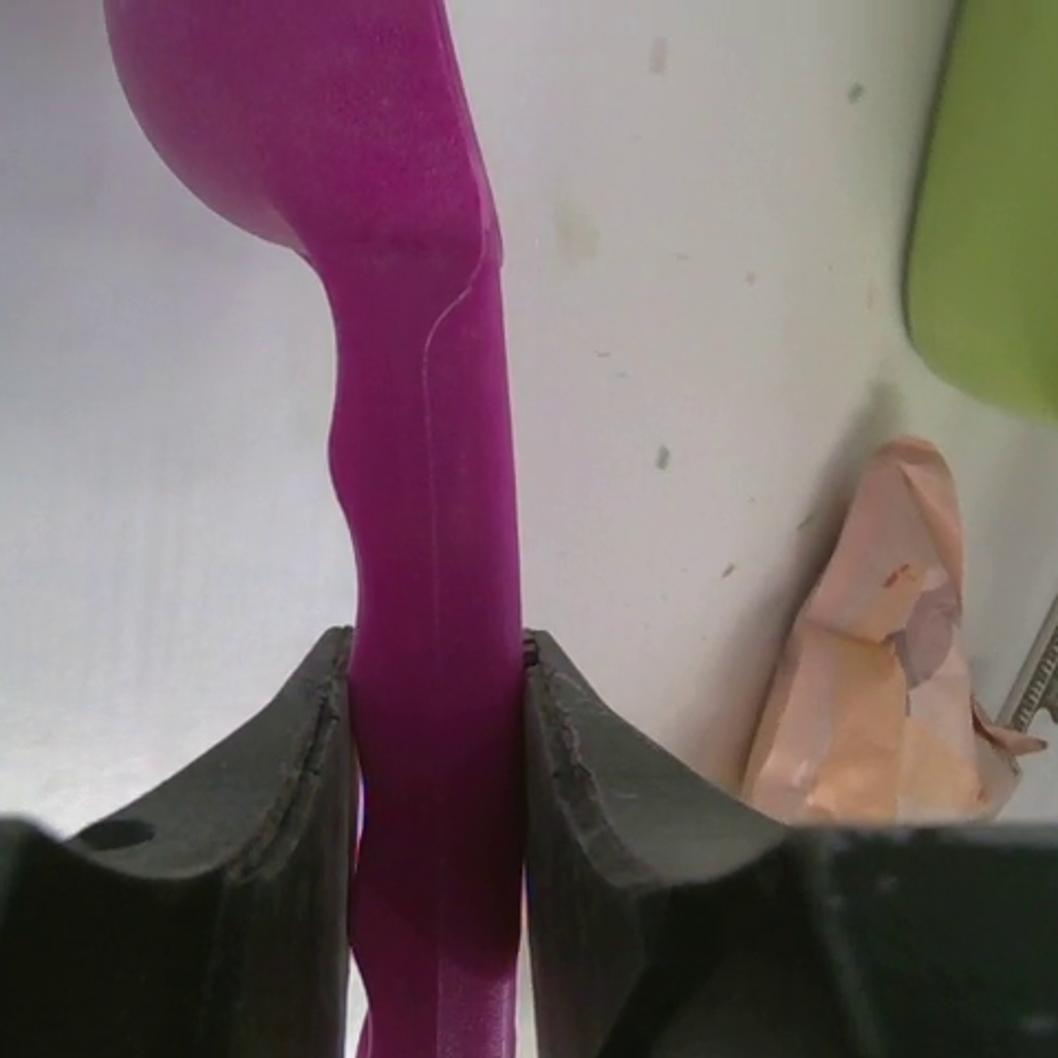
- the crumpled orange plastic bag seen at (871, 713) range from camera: 0.332 meters.
